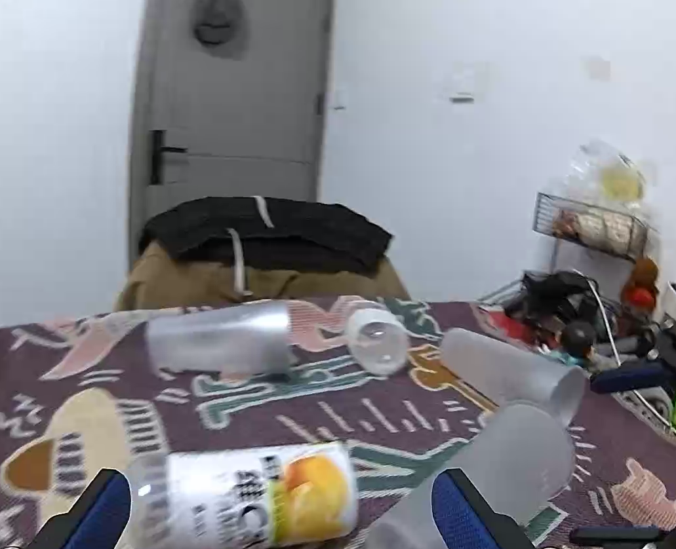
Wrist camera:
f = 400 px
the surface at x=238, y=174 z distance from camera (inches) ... 68.6
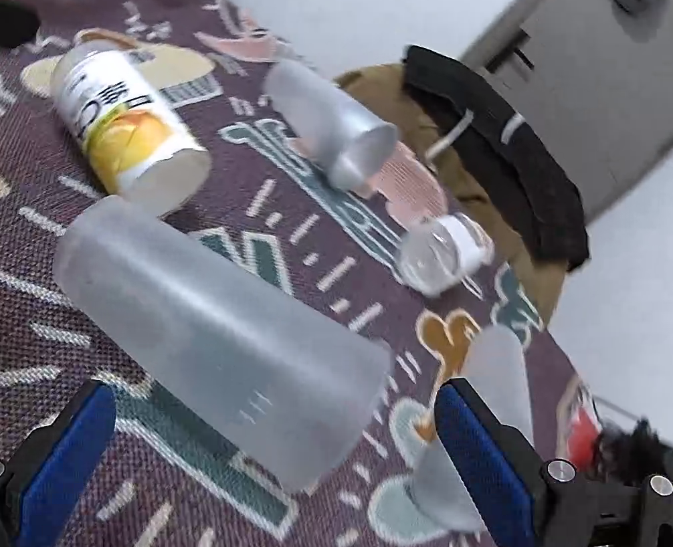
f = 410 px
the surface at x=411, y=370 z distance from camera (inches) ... 12.8
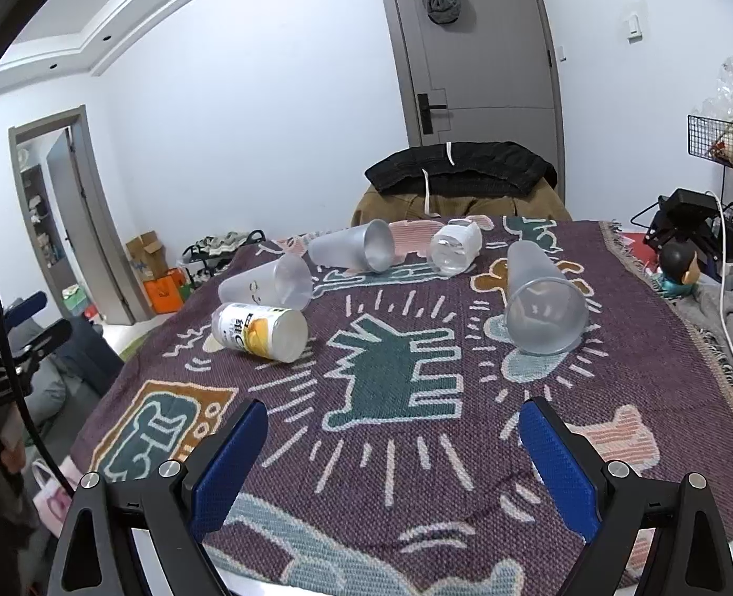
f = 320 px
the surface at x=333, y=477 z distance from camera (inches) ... 9.1
